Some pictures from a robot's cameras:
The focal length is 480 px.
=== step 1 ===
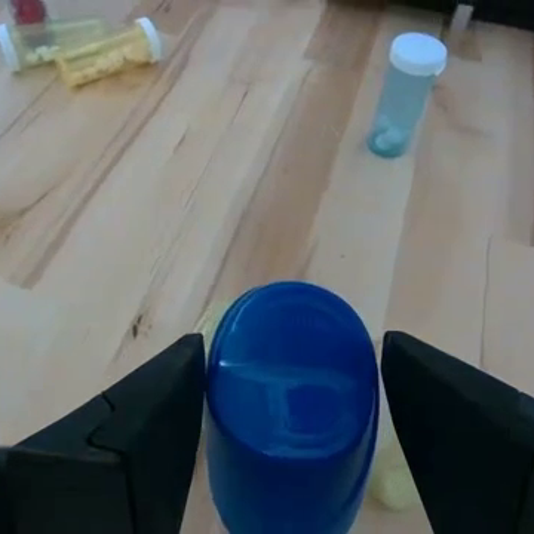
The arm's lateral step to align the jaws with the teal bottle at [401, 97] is 6.7 centimeters to the right.
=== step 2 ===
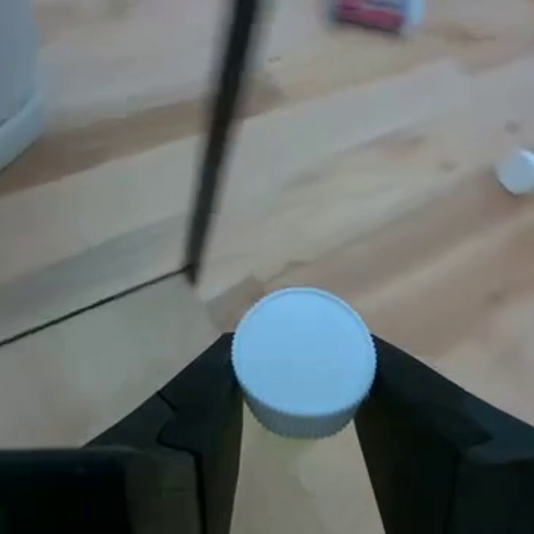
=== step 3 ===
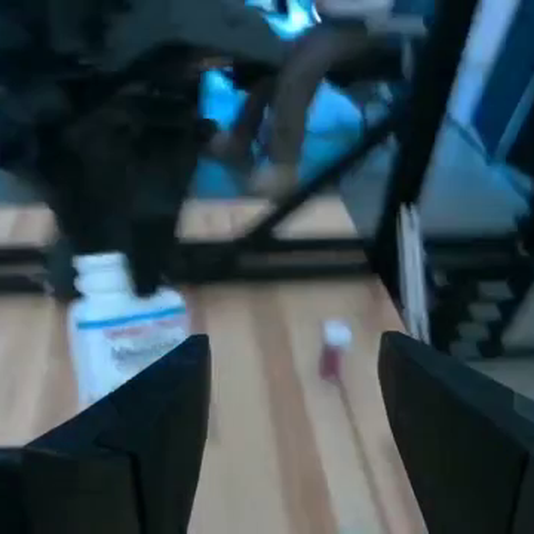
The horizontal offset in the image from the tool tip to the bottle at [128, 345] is 6.2 centimeters to the left.
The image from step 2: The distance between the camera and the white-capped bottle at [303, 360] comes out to 8.4 centimeters.
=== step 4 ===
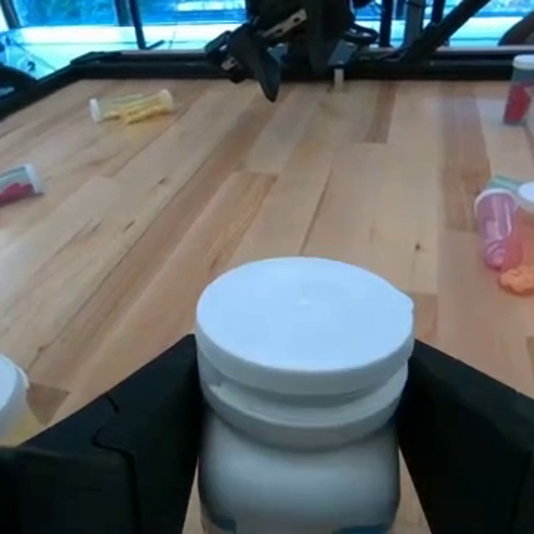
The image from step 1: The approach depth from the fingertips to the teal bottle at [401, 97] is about 16.5 centimeters.
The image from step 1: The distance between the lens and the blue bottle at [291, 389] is 9.9 centimeters.
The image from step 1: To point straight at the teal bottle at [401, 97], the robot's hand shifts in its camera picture up.
